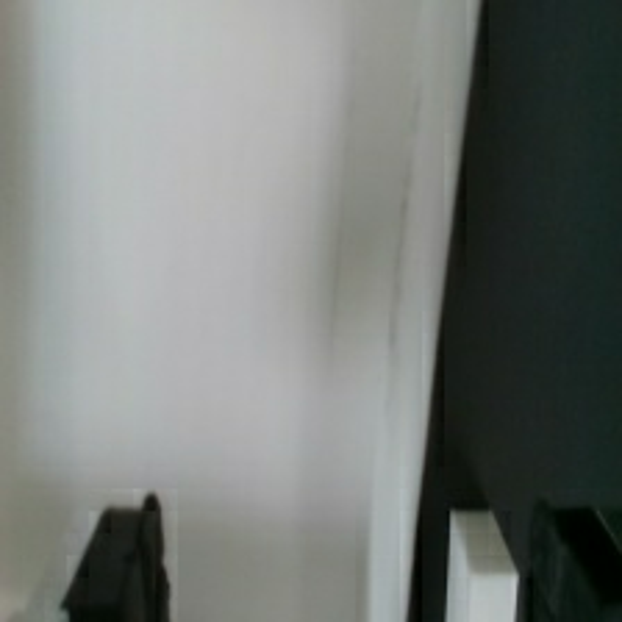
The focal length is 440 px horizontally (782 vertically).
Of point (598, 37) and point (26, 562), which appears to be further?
point (26, 562)

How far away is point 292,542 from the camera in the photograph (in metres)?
0.227

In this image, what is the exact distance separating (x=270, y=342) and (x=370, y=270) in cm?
5.2

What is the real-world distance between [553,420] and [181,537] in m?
0.190

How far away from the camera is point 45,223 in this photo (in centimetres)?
20.1

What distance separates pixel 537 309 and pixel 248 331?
0.452 feet

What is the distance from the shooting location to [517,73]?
0.194m

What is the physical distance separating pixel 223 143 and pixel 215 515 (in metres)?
0.105

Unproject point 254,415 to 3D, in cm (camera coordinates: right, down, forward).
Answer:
(-3.0, 3.0, 21.7)

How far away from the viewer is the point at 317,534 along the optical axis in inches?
8.91

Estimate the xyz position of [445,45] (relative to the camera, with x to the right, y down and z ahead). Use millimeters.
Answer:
(57, -64, 191)

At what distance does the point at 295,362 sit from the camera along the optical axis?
213 mm

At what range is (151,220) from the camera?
0.202 meters

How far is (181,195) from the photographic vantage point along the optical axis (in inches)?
7.89

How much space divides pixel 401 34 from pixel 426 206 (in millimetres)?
44

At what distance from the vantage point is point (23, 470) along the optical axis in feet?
0.717

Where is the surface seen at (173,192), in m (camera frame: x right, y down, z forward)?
(-0.065, -0.029, 0.200)

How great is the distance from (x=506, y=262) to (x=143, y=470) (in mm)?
186

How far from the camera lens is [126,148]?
197 millimetres
